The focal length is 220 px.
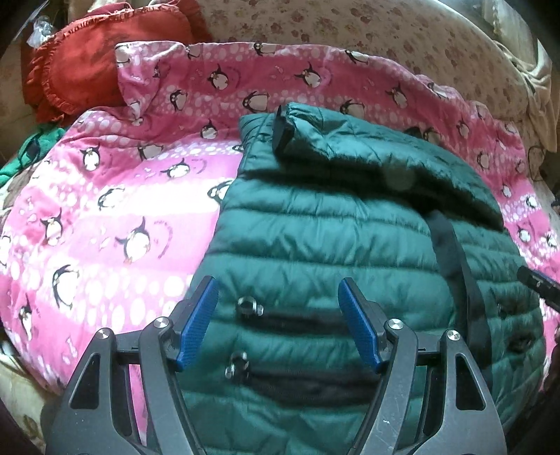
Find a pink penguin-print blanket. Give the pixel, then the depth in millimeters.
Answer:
(116, 217), 211 millimeters

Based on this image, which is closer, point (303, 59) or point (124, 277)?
point (124, 277)

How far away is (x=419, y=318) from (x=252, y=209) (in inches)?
6.32

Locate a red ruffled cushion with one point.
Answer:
(91, 70)

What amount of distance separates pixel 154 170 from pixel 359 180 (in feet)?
0.944

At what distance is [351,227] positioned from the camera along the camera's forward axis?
17.4cm

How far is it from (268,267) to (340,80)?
38.2 centimetres

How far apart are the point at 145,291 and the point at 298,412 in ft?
0.479

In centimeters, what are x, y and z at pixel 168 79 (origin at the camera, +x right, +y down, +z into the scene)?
(-21.6, -29.8, 31.4)

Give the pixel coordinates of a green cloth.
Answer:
(31,150)

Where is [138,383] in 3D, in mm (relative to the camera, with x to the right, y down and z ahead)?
(-105, 116, 106)

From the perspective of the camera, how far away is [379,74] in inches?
12.10

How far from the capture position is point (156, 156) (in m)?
0.323

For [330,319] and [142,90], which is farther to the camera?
[142,90]

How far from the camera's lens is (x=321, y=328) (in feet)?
0.411

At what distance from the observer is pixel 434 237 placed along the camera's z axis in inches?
7.08

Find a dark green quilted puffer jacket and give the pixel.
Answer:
(333,245)

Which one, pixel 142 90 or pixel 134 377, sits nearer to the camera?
pixel 134 377

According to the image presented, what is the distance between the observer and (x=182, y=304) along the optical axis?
0.087 metres

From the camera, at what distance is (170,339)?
6.7 cm

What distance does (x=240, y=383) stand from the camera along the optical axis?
0.104m
